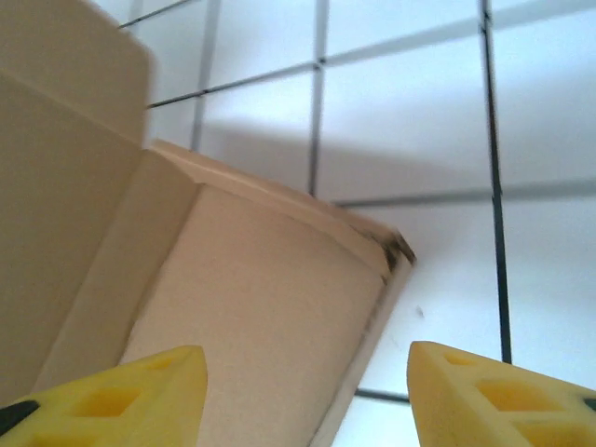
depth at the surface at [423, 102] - 206 millimeters.
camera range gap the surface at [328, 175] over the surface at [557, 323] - 65 millimeters.
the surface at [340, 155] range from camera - 221 millimeters.
